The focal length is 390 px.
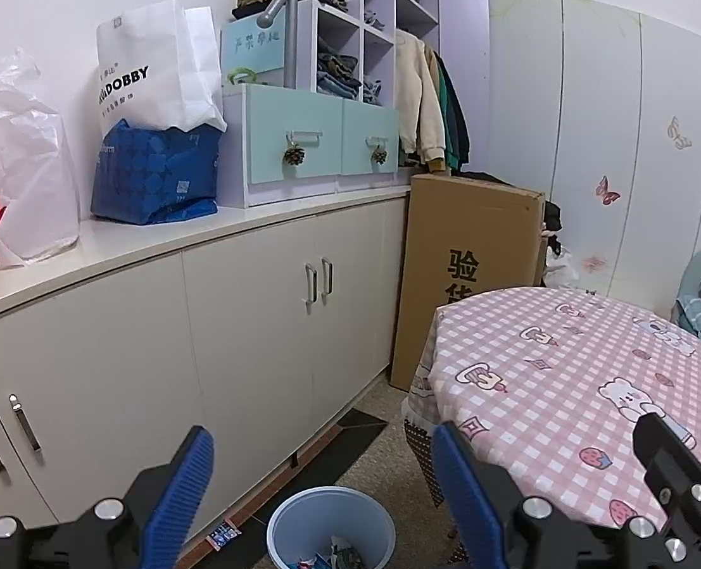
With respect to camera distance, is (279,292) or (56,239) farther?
(279,292)

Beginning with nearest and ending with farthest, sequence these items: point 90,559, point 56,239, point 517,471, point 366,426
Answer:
point 90,559 < point 517,471 < point 56,239 < point 366,426

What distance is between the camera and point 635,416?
0.306m

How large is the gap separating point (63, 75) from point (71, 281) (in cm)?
65.7

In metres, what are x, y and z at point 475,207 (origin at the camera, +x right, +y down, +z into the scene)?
(0.401, -0.253, 1.192)

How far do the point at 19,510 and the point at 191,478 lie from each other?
610mm

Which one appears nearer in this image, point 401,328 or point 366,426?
point 366,426

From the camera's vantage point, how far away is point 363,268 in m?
1.183

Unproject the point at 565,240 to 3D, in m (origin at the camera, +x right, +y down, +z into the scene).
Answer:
(1.038, -0.239, 1.680)

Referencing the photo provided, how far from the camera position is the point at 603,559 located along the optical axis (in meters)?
0.054

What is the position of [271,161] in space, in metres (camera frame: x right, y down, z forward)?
(-0.183, -0.297, 0.889)

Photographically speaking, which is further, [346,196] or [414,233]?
[414,233]

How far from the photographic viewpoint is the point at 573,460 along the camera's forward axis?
0.844 feet

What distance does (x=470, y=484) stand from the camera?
8.1cm

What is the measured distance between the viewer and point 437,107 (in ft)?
4.468

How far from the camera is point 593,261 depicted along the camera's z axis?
1630 millimetres

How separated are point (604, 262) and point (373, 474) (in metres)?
1.448

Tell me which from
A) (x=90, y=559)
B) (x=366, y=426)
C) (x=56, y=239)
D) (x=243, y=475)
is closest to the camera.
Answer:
(x=90, y=559)

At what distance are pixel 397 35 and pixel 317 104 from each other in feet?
2.115

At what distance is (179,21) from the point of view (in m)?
0.634

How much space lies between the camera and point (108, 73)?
63.3 cm

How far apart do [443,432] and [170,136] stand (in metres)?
0.772

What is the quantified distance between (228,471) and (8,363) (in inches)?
23.75
